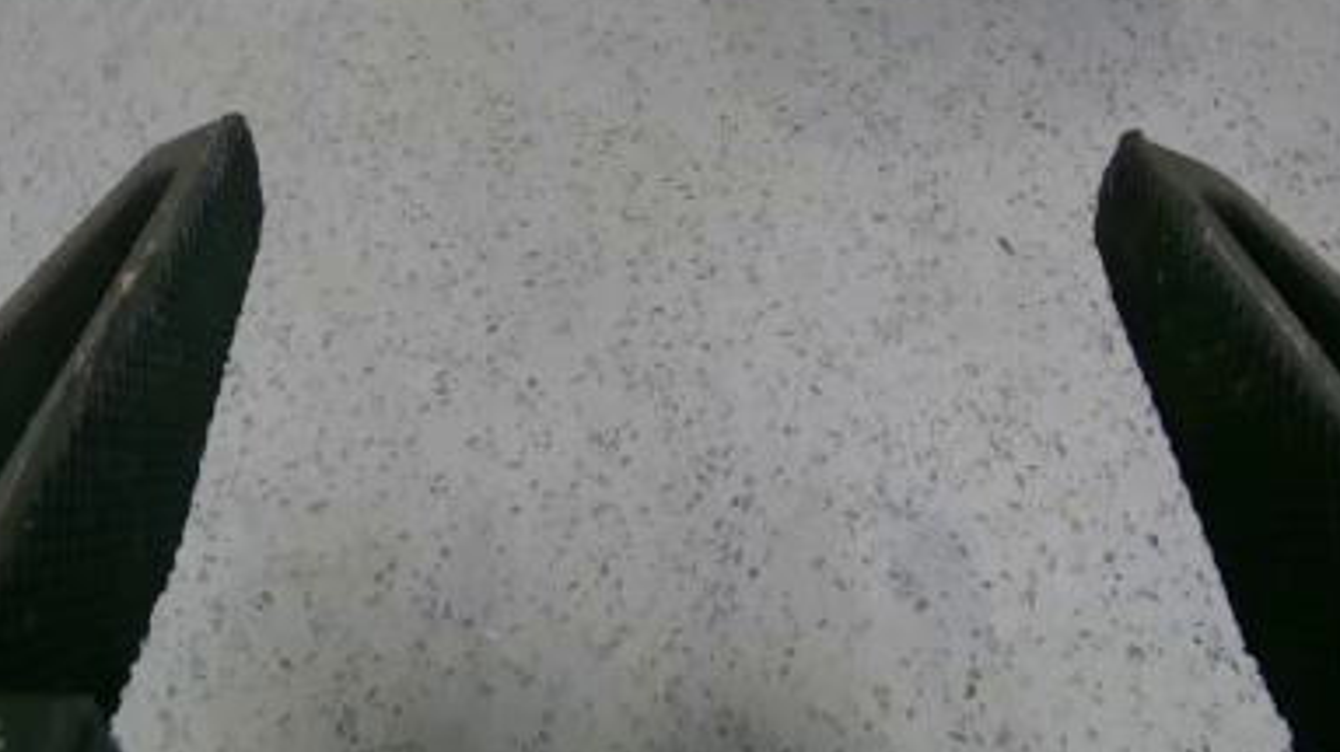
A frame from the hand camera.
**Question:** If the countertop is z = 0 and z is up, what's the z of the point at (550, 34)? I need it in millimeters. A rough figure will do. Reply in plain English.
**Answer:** Measured up from the countertop, the point at (550, 34) is at 0 mm.

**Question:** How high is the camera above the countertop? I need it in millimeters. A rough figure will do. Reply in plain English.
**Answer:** The camera is 260 mm above the countertop.

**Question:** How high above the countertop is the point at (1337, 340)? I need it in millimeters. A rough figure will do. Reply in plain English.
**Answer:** Measured up from the countertop, the point at (1337, 340) is at 182 mm.

